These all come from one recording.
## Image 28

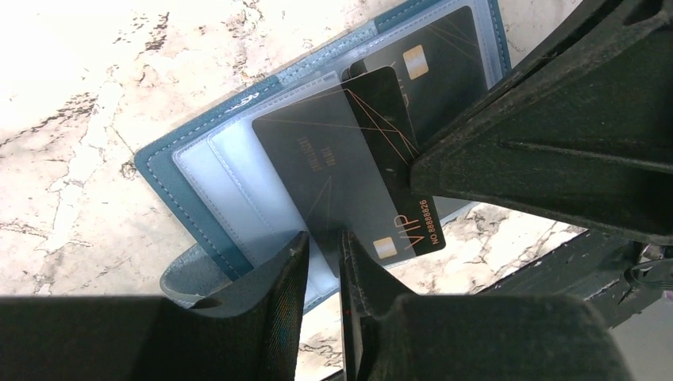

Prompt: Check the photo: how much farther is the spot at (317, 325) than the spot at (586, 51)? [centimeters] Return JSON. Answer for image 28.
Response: {"answer_cm": 9.1}

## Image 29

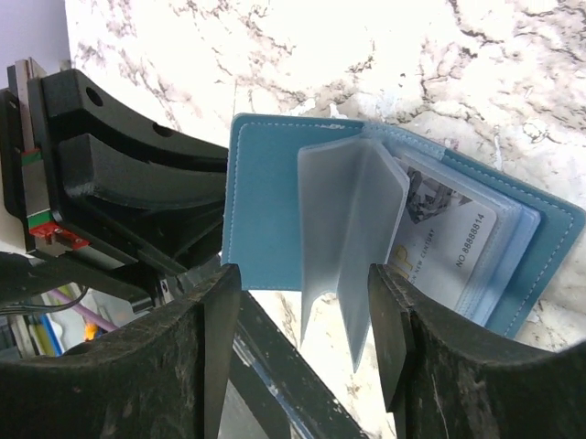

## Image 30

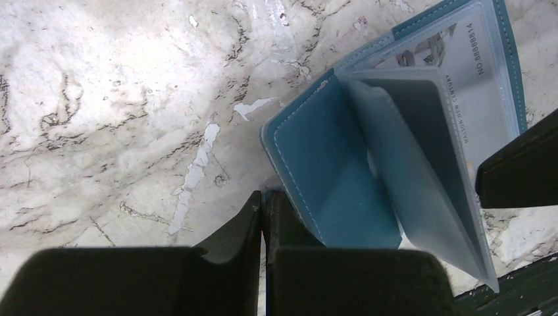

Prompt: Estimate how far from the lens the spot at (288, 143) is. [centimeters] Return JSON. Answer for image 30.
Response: {"answer_cm": 9.9}

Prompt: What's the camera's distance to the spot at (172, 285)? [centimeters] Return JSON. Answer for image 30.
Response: {"answer_cm": 3.1}

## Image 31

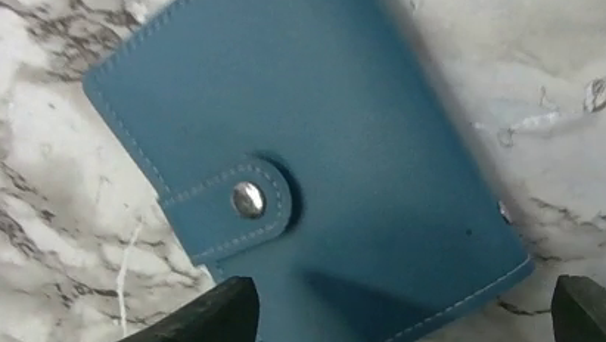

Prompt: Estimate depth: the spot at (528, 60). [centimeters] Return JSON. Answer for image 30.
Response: {"answer_cm": 15.6}

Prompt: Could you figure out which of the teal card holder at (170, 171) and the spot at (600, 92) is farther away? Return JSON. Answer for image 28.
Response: {"answer": "teal card holder at (170, 171)"}

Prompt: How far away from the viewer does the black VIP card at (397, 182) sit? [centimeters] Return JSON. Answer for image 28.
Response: {"answer_cm": 13.9}

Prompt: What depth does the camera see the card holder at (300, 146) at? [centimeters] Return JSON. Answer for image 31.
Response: {"answer_cm": 15.9}

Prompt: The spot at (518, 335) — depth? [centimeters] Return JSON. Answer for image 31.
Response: {"answer_cm": 16.2}

